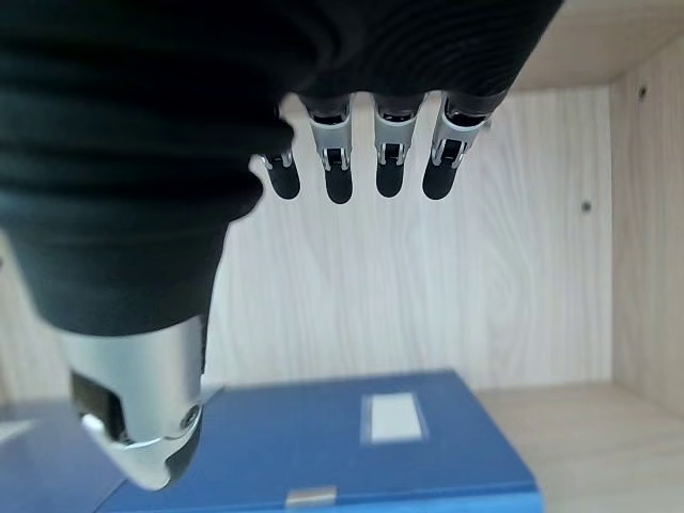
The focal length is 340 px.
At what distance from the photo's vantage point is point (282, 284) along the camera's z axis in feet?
1.568

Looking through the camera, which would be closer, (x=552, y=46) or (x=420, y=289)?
(x=552, y=46)

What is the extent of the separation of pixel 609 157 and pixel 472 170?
171 mm

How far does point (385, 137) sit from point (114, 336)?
0.131 meters

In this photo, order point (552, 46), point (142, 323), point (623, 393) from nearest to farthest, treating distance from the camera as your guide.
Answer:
point (142, 323) → point (552, 46) → point (623, 393)

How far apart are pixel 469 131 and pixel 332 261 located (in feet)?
1.146

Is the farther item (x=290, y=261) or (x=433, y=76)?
(x=290, y=261)

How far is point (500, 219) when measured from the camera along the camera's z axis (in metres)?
0.452

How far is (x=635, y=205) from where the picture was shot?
0.395 meters

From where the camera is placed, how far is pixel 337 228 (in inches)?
18.34

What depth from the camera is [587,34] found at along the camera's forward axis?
0.279 meters

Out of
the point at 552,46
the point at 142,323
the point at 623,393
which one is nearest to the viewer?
the point at 142,323

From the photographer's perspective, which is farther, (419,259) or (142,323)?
(419,259)

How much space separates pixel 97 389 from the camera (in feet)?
0.230

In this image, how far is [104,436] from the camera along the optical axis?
0.243ft

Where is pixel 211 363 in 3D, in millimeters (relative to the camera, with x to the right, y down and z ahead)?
(-164, 132, 486)

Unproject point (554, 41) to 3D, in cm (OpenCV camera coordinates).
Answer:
(20.2, -20.4, 28.9)

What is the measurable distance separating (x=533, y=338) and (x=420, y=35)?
502mm

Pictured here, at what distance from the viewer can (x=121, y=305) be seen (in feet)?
0.205

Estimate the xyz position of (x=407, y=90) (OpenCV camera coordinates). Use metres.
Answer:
(0.019, -0.043, 0.078)

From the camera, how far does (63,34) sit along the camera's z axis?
0.135 ft

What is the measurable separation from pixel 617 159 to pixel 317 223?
385 millimetres

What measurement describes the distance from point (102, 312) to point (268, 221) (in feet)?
1.365
